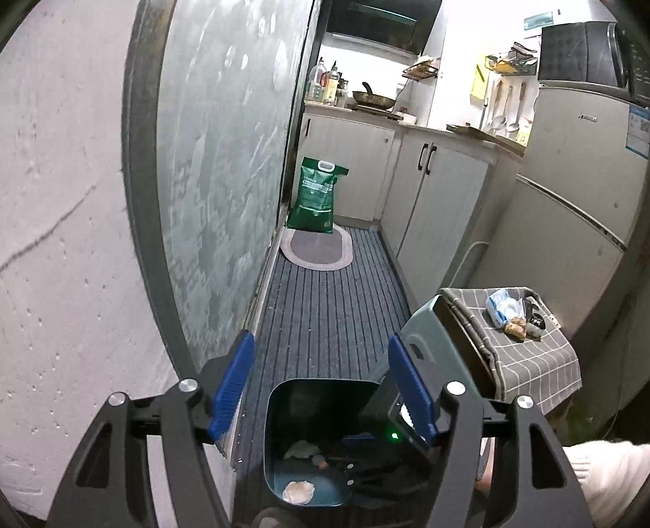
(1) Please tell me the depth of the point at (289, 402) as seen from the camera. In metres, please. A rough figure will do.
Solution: From the viewpoint of this photo, the point at (289, 402) is 0.42 metres away.
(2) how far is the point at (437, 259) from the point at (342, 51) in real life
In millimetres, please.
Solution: The 3D distance between the point at (342, 51) and the point at (437, 259) comes to 1633 millimetres.
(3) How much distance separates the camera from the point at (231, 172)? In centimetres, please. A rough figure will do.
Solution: The camera sees the point at (231, 172) at a depth of 36 centimetres.
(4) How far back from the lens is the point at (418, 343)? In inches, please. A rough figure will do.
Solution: The range from the camera to the point at (418, 343) is 16 inches.
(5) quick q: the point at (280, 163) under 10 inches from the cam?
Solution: No
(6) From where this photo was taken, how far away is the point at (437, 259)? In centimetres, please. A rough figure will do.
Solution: Relative to the camera, the point at (437, 259) sits at a depth of 86 centimetres.
